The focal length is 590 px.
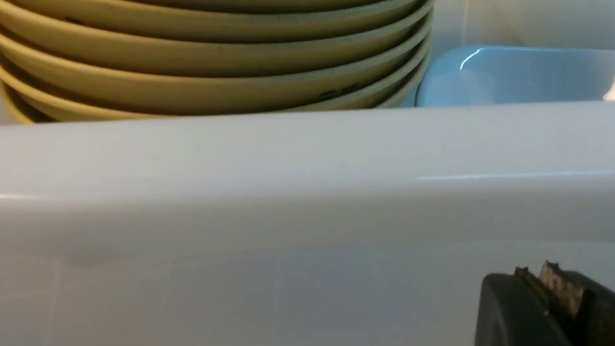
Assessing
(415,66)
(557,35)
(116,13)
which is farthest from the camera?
(557,35)

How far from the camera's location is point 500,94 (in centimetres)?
27.9

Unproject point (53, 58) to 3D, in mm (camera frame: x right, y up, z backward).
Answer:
(-89, 40, -207)

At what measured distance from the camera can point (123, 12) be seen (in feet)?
0.617

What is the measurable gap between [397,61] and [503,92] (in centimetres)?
6.8

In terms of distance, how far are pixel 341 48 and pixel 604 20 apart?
0.227 meters

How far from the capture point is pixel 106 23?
193 mm

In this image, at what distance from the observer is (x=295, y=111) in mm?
219

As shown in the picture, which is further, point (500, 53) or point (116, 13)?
point (500, 53)

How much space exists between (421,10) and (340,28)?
0.047 meters

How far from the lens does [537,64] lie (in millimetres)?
286

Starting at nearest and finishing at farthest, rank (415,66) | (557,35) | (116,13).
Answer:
(116,13), (415,66), (557,35)

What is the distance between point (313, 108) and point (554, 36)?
277 millimetres

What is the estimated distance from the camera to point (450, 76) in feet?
0.907

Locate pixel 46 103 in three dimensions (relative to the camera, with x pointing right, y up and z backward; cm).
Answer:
(-9.7, 2.6, -22.1)

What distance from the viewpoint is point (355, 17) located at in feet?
0.695

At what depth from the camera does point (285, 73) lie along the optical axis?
0.211 metres

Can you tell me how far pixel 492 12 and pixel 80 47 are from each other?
16.26 inches

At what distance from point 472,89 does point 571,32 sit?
16.9 cm

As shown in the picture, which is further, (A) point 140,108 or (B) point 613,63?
(B) point 613,63

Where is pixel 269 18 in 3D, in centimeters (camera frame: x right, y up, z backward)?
(-1.3, 5.1, -19.5)

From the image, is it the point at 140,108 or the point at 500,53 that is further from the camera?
the point at 500,53

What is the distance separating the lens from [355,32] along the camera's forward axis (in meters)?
0.217
